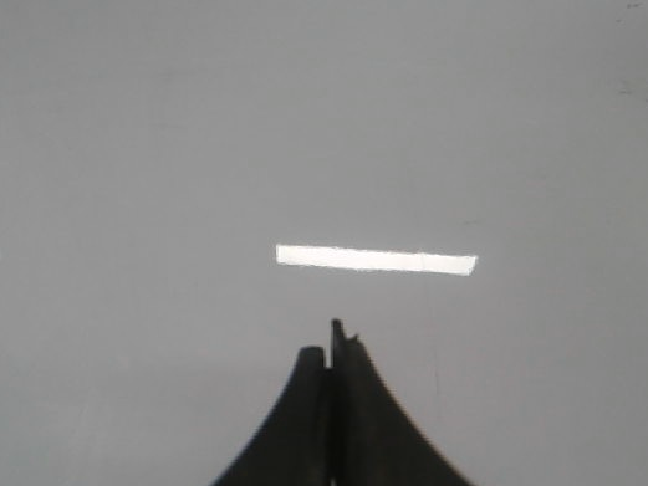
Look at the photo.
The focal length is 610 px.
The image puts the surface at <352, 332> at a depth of 359 mm.
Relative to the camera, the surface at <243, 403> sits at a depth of 357 mm.
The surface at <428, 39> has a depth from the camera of 386 mm.
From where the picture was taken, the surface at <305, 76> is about 385 mm away.
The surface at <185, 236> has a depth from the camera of 372 mm.
